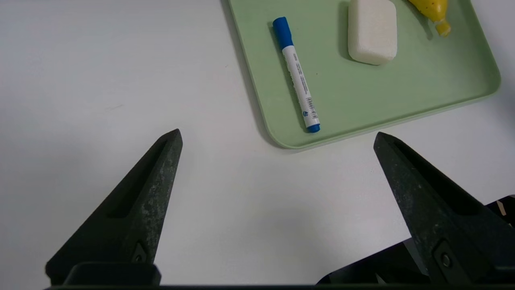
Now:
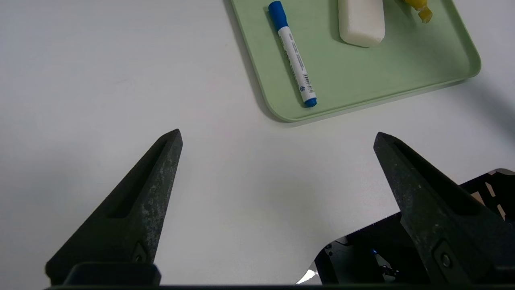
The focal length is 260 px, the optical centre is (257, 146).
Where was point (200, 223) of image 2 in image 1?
[193, 256]
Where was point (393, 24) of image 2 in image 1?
[407, 38]
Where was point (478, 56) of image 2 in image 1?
[499, 73]
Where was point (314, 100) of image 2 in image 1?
[318, 126]
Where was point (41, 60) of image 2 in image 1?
[33, 85]
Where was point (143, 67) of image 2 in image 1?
[138, 90]
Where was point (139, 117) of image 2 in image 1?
[133, 144]
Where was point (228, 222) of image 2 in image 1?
[223, 254]
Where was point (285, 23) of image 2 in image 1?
[290, 42]
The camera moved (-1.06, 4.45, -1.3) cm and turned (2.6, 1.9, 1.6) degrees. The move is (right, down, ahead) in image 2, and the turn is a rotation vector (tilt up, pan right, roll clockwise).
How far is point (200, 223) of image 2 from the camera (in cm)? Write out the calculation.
In image 1: (193, 256)
Lens distortion: small
Without the rotation = (193, 256) rotated by (-2.6, -1.9, -1.6) degrees = (186, 273)
Disparity in y = 273 − 223 = 50 px
Pixels from centre = 273 − 146 = 127 px
Depth = (focal length × move down − pixels from centre × move ahead) ÷ disparity = (260 × 4.45 − 127 × (-1.3)) ÷ 50 = (1157 − (-165.1)) ÷ 50 = 1322.1 ÷ 50 = 26.4 cm
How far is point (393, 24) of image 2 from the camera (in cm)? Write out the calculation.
In image 1: (407, 38)
Lens distortion: small
Without the rotation = (407, 38) rotated by (-2.6, -1.9, -1.6) degrees = (390, 50)
Disparity in y = 50 − 24 = 26 px
Pixels from centre = 50 − 146 = -96 px
Depth = (focal length × move down − pixels from centre × move ahead) ÷ disparity = (260 × 4.45 − (-96) × (-1.3)) ÷ 26 = (1157 − 124.8) ÷ 26 = 1032.2 ÷ 26 = 39.7 cm
